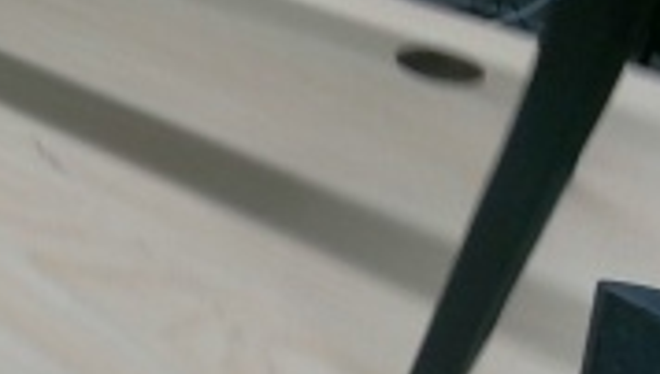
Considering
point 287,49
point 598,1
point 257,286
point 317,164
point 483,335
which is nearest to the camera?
point 598,1

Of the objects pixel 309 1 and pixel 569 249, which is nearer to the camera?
pixel 569 249

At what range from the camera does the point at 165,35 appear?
0.320m

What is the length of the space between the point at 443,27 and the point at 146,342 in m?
0.238

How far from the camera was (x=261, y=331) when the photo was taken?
0.187m

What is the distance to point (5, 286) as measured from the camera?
7.11 inches

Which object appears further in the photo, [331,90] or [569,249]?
[331,90]

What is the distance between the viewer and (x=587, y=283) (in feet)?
0.752

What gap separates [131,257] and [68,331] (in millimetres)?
31

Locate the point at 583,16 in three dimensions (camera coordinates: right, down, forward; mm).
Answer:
(33, -23, 120)

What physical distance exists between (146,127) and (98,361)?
105 millimetres

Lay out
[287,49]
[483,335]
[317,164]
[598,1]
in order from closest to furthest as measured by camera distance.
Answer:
[598,1]
[483,335]
[317,164]
[287,49]

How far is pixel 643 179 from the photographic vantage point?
282 millimetres

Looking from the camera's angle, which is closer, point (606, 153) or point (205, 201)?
point (205, 201)

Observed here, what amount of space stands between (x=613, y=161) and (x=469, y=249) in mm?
164

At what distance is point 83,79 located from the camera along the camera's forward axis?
27.6 centimetres

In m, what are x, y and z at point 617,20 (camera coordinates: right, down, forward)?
(0.037, -0.022, 0.119)

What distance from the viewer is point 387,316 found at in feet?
0.660

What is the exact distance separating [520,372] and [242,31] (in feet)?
0.631

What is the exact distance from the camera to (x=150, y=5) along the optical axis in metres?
0.342

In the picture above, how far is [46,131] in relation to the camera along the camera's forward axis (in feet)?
0.794

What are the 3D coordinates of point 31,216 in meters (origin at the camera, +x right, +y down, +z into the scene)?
(-0.079, 0.007, 0.205)

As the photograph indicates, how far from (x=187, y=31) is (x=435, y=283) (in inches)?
6.43
